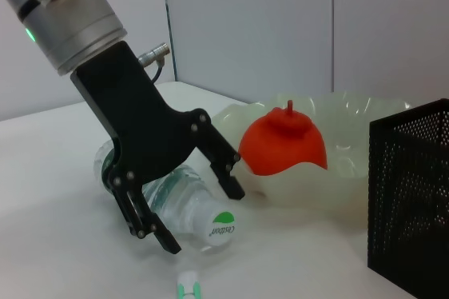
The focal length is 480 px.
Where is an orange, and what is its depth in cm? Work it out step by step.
Position in the image: (283, 144)
Edge pixels: (240, 142), (320, 133)
Apparent size = √((320 − 240)² + (142 − 133)²) = 81 px
Real size ≈ 7.6 cm
Depth = focal length × real size ÷ apparent size = 480 × 7.6 ÷ 81 = 45.0 cm
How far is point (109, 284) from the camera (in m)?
0.35
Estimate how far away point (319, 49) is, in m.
0.58
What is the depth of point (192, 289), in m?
0.32
